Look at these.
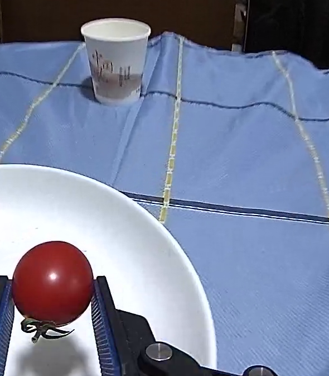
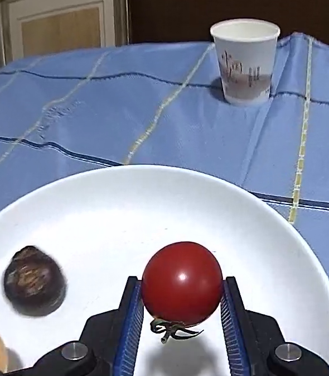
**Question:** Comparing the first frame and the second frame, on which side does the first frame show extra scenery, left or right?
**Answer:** right

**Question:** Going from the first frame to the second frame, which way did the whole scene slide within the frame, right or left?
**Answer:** right

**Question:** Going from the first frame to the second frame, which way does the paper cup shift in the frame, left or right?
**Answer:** right

